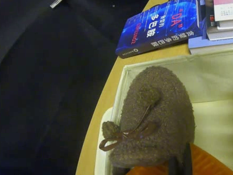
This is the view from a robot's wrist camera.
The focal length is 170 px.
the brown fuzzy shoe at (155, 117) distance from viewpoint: 136 millimetres
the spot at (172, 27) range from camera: 397 millimetres
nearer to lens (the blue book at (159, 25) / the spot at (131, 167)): the spot at (131, 167)
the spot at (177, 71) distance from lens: 246 millimetres
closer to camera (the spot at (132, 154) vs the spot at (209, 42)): the spot at (132, 154)
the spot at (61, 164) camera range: 888 millimetres
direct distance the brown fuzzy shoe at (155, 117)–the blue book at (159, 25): 391 millimetres
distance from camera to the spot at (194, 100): 317 millimetres
